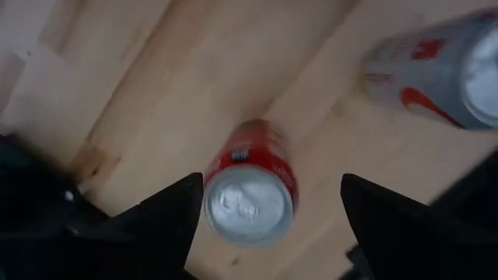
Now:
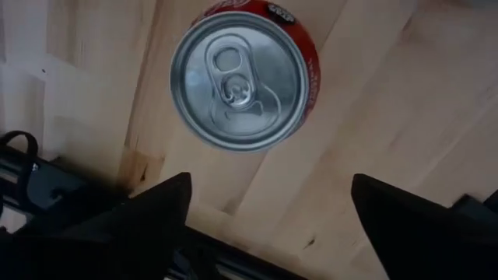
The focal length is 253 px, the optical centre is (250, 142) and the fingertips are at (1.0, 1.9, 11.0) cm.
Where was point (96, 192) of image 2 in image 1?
[43, 175]
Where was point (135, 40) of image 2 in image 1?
[125, 51]
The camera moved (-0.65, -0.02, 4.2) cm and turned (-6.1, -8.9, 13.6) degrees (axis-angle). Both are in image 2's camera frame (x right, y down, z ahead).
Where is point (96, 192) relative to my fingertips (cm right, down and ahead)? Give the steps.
Match in image 1: (43, 175)
Lens distortion: small, but the shift is too small to rely on once the turn is undone
Depth ≈ 26.4 cm
Right of the camera ≈ -16.3 cm
Down from the camera ≈ 5.3 cm
From the fingertips = (right, down, depth) − fingertips = (-16.3, 5.3, 26.4) − (1.0, 1.9, 11.0) = (-17.3, 3.4, 15.4) cm
Between the fingers? no
